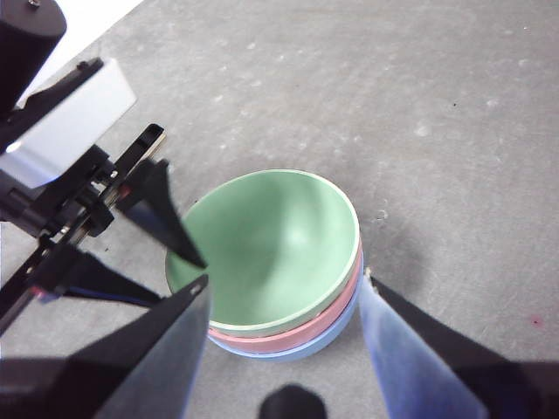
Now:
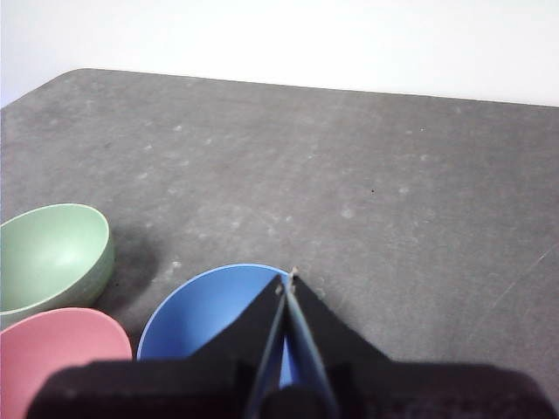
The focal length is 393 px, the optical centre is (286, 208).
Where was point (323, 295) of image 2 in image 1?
[386, 216]
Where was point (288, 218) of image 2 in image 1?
[357, 138]
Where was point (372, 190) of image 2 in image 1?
[454, 104]
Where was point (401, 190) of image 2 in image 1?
[489, 103]
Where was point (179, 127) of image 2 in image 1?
[253, 45]
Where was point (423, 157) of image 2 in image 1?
[521, 62]
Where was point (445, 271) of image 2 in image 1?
[528, 194]
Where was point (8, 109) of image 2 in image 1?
[102, 38]
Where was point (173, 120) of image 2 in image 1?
[247, 38]
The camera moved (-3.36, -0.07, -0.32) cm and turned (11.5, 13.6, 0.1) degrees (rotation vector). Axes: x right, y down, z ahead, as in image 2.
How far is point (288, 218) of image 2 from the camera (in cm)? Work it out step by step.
Match in image 1: (357, 138)
Lens distortion: small
With the camera's turn undone = (357, 138) rotated by (-11.5, -13.6, -0.1) degrees = (262, 218)
Shift in x = 262 - 288 = -26 px
Pixels from centre = 262 - 286 = -24 px
Depth = (focal length * move right - pixels from centre * move ahead) / shift = (393 * (-3.36) - (-24) * (-0.32)) / (-26) = (-1320.48 - 7.68) / (-26) = -1328.16 / (-26) = 51.1 cm
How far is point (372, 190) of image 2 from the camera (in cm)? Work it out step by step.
Match in image 1: (454, 104)
Lens distortion: small
With the camera's turn undone = (454, 104) rotated by (-11.5, -13.6, -0.1) degrees = (348, 189)
Shift in x = 348 - 372 = -24 px
Pixels from centre = 348 - 286 = 62 px
Depth = (focal length * move right - pixels from centre * move ahead) / shift = (393 * (-3.36) - 62 * (-0.32)) / (-24) = (-1320.48 - (-19.84)) / (-24) = -1300.64 / (-24) = 54.2 cm
